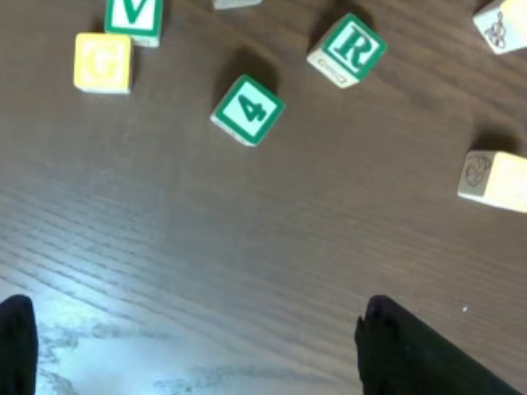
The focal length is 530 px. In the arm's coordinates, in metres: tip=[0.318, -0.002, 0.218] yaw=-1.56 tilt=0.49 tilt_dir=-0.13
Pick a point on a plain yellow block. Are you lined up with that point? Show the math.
Plain yellow block: at (102, 49)
Spot straight below the gripper: (163, 208)
Gap right in the picture ≈ -0.036 m
Gap up in the picture ≈ 0.090 m
Picture right, in the arm's axes = (cos(yaw), sin(yaw)) = (cos(-1.56), sin(-1.56)) = (0.011, -1.000)
Picture up, in the arm's axes = (-sin(yaw), cos(yaw)) = (1.000, 0.011)
Move = gap right × picture right + gap up × picture up = -0.036 × (0.011, -1.000) + 0.090 × (1.000, 0.011) = (0.090, 0.037) m
Target = tip + move = (0.318, -0.002) + (0.090, 0.037) = (0.408, 0.035) m
Distance to move = √(0.090² + 0.037²) = 0.097 m
Lined up (within 0.02 m)? 0.097 ≥ 0.02, so no
